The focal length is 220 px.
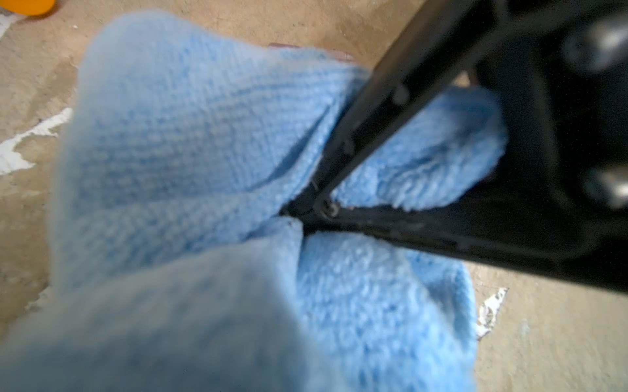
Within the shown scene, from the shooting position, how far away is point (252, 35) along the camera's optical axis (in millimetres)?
138

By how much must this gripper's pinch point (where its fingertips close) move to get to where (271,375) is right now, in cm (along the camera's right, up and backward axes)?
(-0.7, 1.9, 5.5)

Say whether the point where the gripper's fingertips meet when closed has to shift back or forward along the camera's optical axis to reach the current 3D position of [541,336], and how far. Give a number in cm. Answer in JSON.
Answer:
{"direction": "forward", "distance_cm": 2.5}

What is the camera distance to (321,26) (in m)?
0.150

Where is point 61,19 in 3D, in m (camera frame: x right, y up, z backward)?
(-0.136, 0.088, -0.119)

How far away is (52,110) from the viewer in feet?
0.349

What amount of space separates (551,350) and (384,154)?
158 mm

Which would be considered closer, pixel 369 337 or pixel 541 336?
pixel 369 337

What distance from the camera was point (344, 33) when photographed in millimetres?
152

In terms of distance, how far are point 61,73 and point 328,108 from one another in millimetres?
149

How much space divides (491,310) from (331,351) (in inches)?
4.84

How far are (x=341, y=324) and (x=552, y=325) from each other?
15.6cm

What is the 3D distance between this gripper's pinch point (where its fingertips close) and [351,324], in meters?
0.053

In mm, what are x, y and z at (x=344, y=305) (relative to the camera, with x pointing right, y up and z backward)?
(7, -24, -50)

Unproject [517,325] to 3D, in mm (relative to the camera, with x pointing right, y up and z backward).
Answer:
(113, -68, -120)

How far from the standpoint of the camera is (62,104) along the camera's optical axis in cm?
10.8

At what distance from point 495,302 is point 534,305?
0.084 ft

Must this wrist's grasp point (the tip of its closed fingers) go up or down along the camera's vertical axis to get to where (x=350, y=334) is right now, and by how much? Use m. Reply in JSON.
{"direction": "up", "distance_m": 0.022}

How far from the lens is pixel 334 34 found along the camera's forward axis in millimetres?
150

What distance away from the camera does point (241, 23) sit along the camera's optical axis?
0.139 metres

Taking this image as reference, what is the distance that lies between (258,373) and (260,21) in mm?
171

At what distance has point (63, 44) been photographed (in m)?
0.115

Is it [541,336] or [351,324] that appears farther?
[541,336]

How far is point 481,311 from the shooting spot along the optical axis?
0.118 meters
